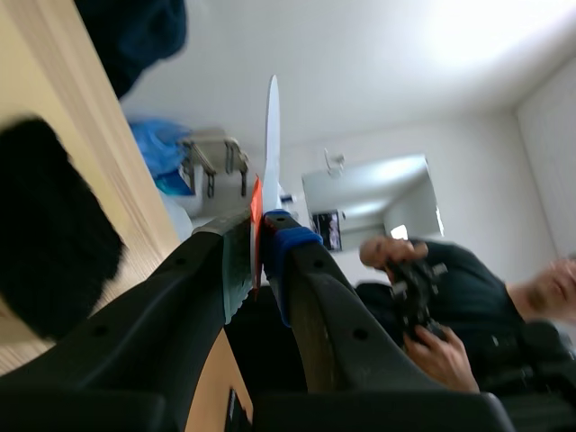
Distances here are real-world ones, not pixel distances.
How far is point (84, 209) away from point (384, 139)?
8.208 feet

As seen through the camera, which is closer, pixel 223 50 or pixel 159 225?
pixel 159 225

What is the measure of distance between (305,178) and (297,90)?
85.7 centimetres

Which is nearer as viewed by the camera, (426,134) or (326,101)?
(326,101)

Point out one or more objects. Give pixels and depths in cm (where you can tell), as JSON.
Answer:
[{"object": "thin white plate", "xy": [272, 126]}, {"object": "cloth", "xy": [49, 226], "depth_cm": 16.1}, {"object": "person", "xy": [450, 307], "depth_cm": 83.0}]

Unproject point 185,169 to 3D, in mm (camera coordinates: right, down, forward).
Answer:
(-670, -275, 2188)

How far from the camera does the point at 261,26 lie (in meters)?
1.356

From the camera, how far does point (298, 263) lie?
92 mm

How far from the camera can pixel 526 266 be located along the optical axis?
2.304 m

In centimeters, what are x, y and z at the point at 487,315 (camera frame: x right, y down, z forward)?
(45.3, 23.8, 81.5)

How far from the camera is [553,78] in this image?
196.5 centimetres

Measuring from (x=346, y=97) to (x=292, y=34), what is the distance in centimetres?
63.7

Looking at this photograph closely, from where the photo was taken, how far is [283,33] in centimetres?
141.1

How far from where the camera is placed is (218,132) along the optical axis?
2153mm

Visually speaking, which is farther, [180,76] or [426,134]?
[426,134]

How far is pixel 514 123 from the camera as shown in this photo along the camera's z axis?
2.385 m

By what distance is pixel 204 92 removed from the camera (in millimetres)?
1734

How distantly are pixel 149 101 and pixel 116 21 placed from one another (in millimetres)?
1358
